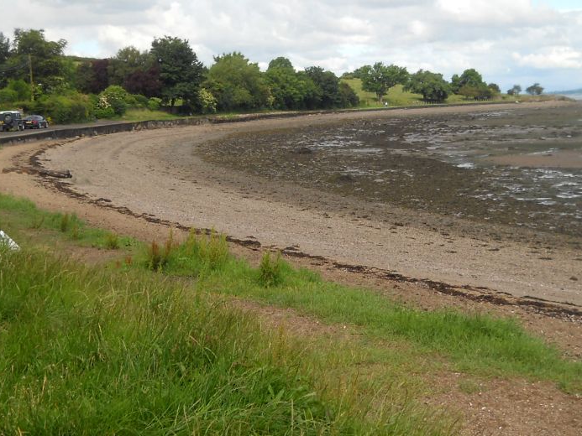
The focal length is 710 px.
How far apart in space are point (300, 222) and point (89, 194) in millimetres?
8789

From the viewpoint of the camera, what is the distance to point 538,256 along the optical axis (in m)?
16.4

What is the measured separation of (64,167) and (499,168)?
20.6m

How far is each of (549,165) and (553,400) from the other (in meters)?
29.4

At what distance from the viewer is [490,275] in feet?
47.6

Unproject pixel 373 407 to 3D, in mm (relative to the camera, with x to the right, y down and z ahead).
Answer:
(533, 1232, 4571)

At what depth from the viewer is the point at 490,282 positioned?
547 inches

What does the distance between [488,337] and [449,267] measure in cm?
612

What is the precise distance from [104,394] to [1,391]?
0.61 meters

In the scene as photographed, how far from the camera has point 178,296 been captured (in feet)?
20.1

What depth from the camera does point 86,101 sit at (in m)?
68.0

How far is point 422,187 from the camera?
91.2 feet

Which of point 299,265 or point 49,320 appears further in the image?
point 299,265

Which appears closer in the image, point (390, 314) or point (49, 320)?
point (49, 320)

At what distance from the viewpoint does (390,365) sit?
7513 millimetres

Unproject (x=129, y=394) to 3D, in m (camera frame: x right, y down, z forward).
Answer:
(-0.96, 1.06, 4.27)

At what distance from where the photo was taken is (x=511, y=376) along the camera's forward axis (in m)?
7.89

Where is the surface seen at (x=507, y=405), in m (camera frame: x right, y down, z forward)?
(2.16, 1.87, 7.01)

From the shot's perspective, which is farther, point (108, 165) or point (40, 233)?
point (108, 165)

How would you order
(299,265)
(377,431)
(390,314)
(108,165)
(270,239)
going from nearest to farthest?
(377,431) < (390,314) < (299,265) < (270,239) < (108,165)

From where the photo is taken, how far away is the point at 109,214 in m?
20.8

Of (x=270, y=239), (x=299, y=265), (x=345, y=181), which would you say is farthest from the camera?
(x=345, y=181)

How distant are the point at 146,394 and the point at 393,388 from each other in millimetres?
2117
